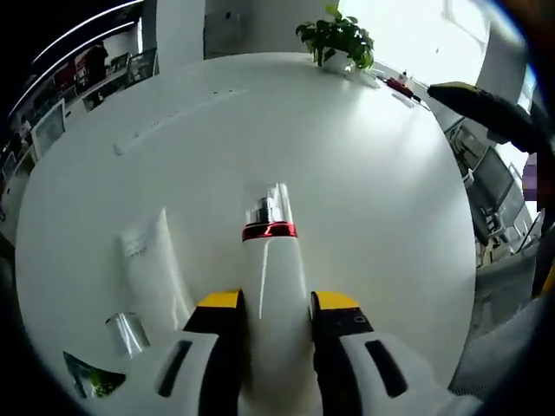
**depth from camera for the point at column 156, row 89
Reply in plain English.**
The camera is 369 millimetres from the point at column 156, row 89.

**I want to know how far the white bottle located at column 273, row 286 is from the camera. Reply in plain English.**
About 97 millimetres from the camera.

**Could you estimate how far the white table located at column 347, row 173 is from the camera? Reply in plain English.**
218 millimetres from the camera.

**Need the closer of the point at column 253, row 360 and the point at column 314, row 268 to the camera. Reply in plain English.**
The point at column 253, row 360 is nearer.

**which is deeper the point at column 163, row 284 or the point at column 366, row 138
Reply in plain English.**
The point at column 366, row 138 sits farther back.

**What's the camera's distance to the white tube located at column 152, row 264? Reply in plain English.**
Around 121 millimetres.

